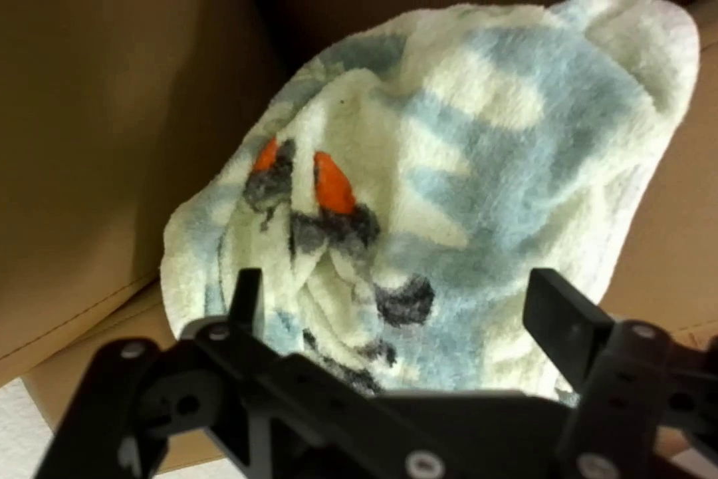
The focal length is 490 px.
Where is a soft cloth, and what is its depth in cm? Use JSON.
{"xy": [498, 166], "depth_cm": 16.5}
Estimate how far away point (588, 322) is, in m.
0.127
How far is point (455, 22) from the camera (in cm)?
18.2
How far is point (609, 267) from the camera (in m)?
0.165
